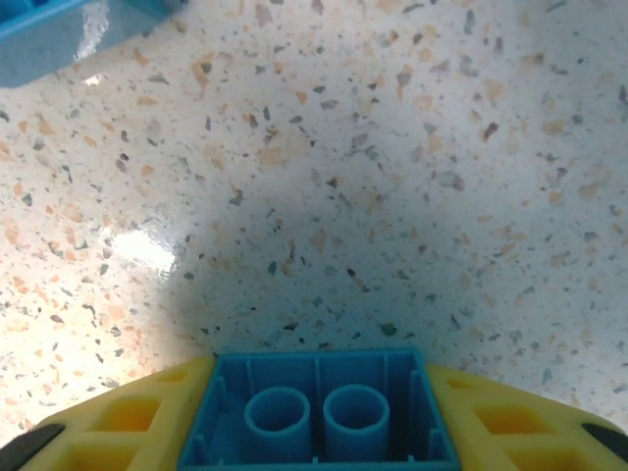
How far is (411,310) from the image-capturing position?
8.8 centimetres

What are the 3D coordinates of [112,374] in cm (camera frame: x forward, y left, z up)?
(9.4, 5.0, -3.3)

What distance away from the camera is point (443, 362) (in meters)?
0.093

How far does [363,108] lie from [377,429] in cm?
6.2

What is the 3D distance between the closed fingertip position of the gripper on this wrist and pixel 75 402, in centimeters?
6.4

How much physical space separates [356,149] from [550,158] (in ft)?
0.130

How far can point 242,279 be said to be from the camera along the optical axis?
8.6 centimetres

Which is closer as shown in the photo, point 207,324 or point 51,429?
point 51,429

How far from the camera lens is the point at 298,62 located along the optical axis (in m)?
0.072

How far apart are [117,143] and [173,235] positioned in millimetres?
22

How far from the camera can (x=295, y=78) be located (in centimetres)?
7.3

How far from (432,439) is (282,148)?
0.192ft

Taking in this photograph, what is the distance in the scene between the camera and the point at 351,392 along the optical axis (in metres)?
0.082

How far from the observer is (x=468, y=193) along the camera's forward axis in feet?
0.261

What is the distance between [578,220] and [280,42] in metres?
0.071

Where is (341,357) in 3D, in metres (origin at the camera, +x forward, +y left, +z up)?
(0.088, -0.006, -0.027)

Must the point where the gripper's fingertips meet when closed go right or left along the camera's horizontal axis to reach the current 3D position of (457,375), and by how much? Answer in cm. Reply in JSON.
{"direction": "right", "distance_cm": 2.8}

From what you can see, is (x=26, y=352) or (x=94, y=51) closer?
(x=94, y=51)

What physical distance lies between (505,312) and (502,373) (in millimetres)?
17

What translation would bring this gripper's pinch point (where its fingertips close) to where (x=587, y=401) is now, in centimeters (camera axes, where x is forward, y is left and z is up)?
(0.4, -6.8, -0.7)

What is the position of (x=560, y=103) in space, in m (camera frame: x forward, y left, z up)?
(0.074, -0.048, 0.026)

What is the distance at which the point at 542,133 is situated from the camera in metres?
0.076

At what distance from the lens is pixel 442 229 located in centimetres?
8.2

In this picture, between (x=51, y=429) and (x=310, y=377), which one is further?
(x=310, y=377)
